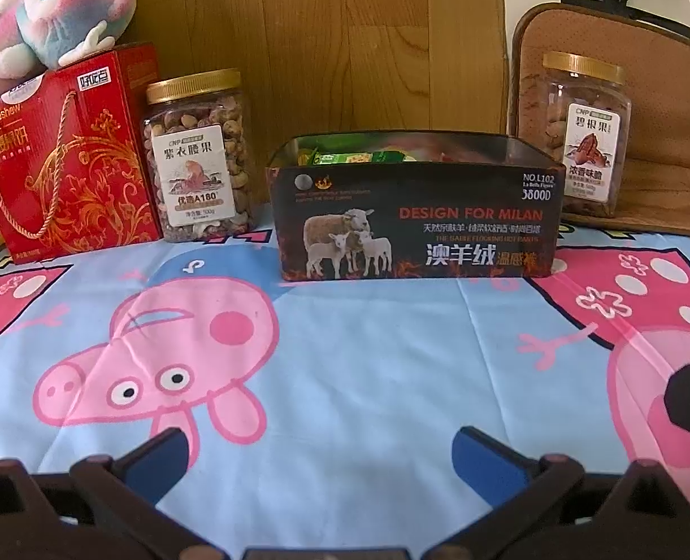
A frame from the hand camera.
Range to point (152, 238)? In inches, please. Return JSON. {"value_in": 14.5}
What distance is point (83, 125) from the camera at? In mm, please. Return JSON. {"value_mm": 298}
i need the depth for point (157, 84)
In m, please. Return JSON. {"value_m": 0.295}
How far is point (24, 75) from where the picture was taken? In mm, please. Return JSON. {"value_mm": 281}
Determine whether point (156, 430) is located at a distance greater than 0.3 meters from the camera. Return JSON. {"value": false}
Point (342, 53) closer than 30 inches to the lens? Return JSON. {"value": true}
